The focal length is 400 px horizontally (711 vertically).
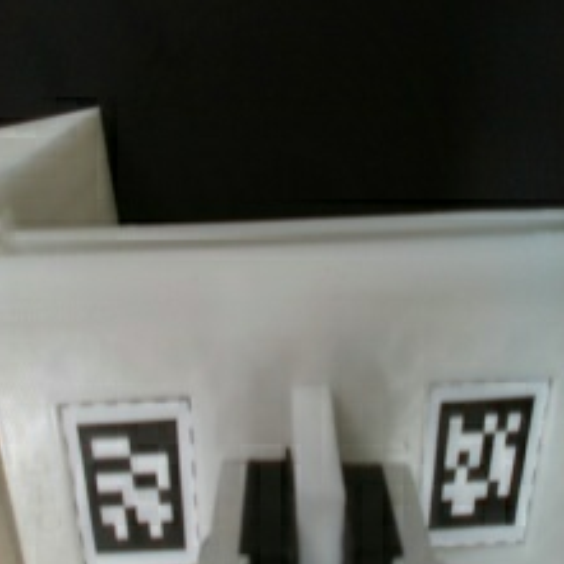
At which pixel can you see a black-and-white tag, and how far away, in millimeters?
(128,481), 113 millimeters

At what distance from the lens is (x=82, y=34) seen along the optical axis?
122 millimetres

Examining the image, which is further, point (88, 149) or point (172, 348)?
point (88, 149)

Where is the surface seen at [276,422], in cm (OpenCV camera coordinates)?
(-0.1, 2.1, 10.9)

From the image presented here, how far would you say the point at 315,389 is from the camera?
0.350 ft

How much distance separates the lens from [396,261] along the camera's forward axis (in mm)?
99

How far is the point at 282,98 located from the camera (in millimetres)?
126

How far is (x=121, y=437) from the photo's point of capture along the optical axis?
10.9 cm

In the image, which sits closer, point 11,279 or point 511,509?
point 11,279

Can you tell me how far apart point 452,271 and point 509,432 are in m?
0.034

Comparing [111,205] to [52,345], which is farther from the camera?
[111,205]

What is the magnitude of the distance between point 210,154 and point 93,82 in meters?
0.037

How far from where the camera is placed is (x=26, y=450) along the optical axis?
0.109 m

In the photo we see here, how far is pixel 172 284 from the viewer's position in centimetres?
9.9

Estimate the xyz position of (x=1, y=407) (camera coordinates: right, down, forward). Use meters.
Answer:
(-0.073, 0.018, 0.106)

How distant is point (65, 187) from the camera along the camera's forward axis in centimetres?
12.0

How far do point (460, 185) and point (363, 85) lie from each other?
0.037 metres
